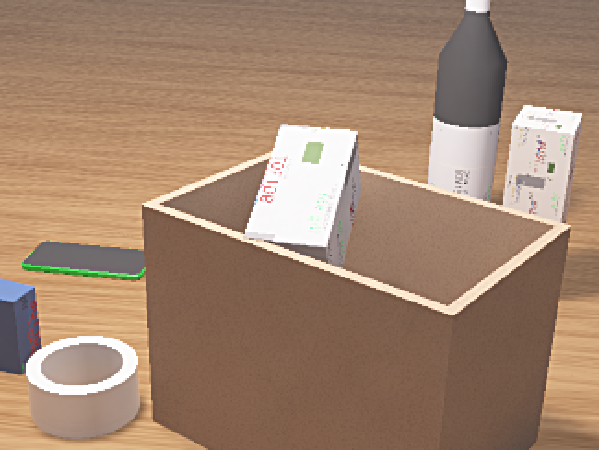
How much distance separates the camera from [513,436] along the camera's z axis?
0.853 meters

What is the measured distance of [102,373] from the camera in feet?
3.213

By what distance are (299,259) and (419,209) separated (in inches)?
7.46

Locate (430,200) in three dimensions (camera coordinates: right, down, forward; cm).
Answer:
(11.8, -2.2, 89.2)

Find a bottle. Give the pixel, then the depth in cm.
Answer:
(469, 106), 125.0 cm

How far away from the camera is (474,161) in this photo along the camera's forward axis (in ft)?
4.200

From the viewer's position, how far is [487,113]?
125.8 centimetres

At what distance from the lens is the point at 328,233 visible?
77.9cm

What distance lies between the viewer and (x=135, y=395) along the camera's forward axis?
0.933 meters

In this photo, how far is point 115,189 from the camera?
145.3 centimetres

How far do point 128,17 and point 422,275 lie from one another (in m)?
1.712

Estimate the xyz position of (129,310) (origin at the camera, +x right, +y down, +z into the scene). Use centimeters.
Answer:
(-19.0, 9.7, 112.5)

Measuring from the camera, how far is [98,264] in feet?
3.971
